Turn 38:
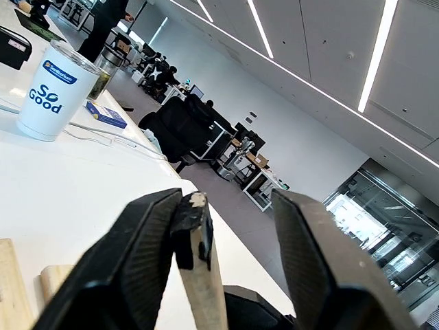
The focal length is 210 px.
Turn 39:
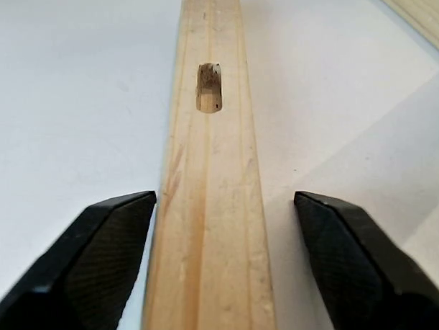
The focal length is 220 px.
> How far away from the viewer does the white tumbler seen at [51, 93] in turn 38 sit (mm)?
about 359 millimetres
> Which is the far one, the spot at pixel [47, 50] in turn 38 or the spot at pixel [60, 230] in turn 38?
the spot at pixel [47, 50] in turn 38
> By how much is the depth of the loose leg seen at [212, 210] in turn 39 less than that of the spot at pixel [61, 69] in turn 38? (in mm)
272 millimetres
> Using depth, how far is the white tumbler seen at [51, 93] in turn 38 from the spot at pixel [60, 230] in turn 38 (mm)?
about 245 millimetres
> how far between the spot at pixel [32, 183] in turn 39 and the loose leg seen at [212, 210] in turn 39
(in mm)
about 97 millimetres
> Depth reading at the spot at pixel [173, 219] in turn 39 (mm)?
about 73 millimetres
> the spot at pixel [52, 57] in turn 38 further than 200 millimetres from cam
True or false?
true
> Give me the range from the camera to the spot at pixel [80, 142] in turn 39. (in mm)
about 120 millimetres
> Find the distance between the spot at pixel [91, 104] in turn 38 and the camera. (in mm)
about 650 millimetres
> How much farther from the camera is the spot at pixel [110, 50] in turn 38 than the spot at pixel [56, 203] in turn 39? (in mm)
569 millimetres
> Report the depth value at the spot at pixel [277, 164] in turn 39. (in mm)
about 111 millimetres
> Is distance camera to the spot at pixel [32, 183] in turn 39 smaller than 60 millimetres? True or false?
false
